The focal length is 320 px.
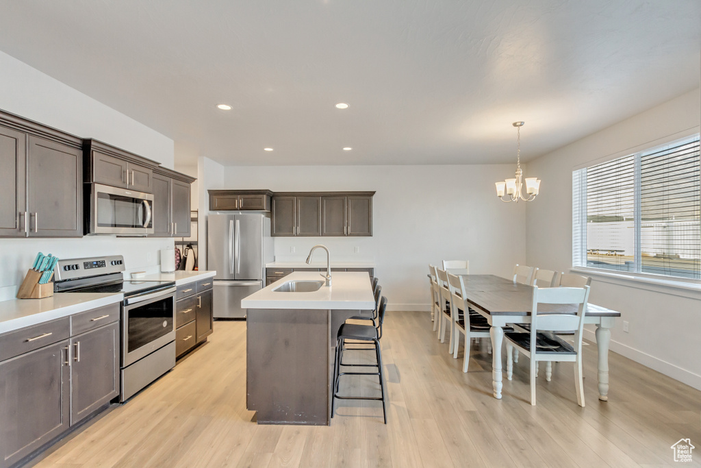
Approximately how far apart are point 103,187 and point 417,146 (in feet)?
12.0

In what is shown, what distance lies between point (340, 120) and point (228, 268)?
9.70 feet

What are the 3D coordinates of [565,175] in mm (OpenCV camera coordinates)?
(3062, -840, 4625)

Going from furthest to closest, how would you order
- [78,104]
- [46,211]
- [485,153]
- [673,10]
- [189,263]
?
1. [189,263]
2. [485,153]
3. [78,104]
4. [46,211]
5. [673,10]

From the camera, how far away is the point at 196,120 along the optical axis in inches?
138

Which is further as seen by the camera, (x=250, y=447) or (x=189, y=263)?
(x=189, y=263)

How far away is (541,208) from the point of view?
5.22 meters

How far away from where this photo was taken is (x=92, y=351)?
88.8 inches

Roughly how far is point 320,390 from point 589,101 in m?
3.47

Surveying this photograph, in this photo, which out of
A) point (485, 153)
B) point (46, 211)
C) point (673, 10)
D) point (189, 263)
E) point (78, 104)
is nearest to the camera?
point (673, 10)

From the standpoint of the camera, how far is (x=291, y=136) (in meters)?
4.13

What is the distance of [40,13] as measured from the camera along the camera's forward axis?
71.9 inches

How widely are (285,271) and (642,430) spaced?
433cm

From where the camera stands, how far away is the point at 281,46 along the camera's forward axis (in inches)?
84.6

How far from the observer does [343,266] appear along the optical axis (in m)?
5.24

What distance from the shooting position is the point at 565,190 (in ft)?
15.2

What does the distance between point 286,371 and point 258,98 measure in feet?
7.71

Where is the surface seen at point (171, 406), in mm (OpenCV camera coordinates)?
(-1409, 1358, 2551)

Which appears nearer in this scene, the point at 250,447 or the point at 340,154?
the point at 250,447

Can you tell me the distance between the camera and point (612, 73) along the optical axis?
2521 millimetres

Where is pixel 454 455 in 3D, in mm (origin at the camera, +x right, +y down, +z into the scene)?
(635, 1345, 1972)

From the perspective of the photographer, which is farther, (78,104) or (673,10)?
(78,104)

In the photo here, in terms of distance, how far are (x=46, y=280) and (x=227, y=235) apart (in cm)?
278
